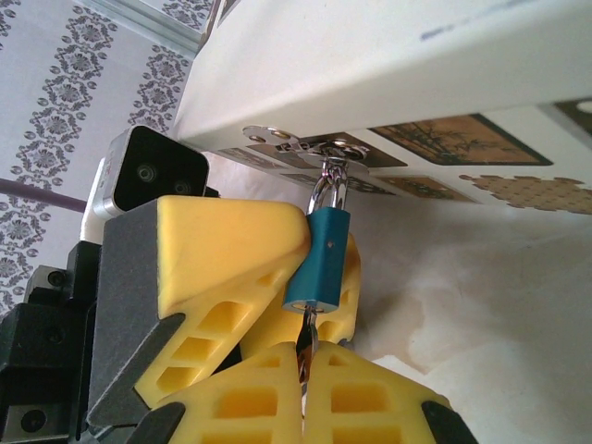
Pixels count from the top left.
**Question:** If you measured straight from the silver key at (306, 340) to the padlock at (320, 257) with a ruler, what would you get? I need it in m. Just the number.
**Answer:** 0.021

**Question:** Estimate the distance between the camera and the surface at (523, 363). I need it in m. Just the number.
**Answer:** 0.096

**Question:** distance from camera to the silver key at (306, 340)? I need it in m. Just the number.
**Answer:** 0.088

**Question:** the padlock at (320, 257) vs the surface at (450, 366), which is further away
**Answer:** surface at (450, 366)

**Question:** Camera distance of the surface at (251, 190)? I need it in m. Just the number.
**Answer:** 0.311

**Question:** Depth comparison between the surface at (424, 390) and the surface at (289, 322): which is farther?
**Answer:** surface at (289, 322)

